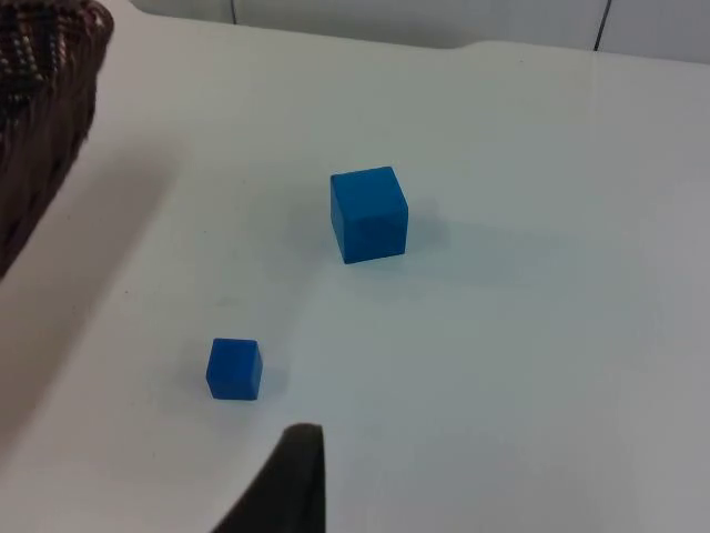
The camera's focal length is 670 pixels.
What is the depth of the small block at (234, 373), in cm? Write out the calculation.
True size ≈ 4.0 cm
Opposite edges: (234, 339), (234, 400)
Size in pixels = 400 - 339 = 61 px
Depth = focal length × true size / size in pixels = 670 × 4.0 / 61 = 43.9 cm
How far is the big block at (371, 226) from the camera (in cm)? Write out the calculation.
True size ≈ 6.8 cm
Opposite edges: (363, 170), (376, 258)
Size in pixels = √((376 - 363)² + (258 - 170)²) = 89 px
Depth = focal length × true size / size in pixels = 670 × 6.8 / 89 = 51.2 cm
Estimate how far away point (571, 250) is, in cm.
53.2
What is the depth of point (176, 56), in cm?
71.2
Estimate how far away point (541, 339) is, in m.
0.476
